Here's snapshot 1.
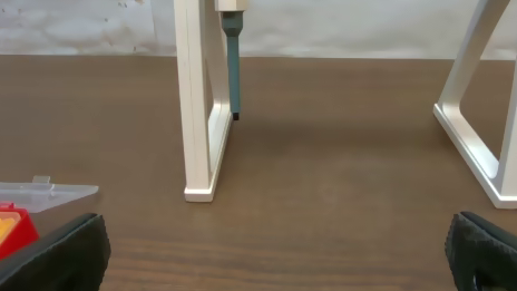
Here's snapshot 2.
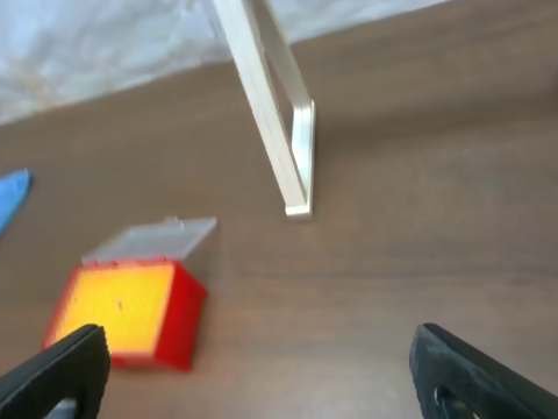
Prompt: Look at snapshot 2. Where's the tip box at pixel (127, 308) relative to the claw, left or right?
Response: left

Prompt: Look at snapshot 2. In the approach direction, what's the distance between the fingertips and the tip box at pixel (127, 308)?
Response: 0.17 m

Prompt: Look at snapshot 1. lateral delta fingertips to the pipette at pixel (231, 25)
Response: left: 0.04 m

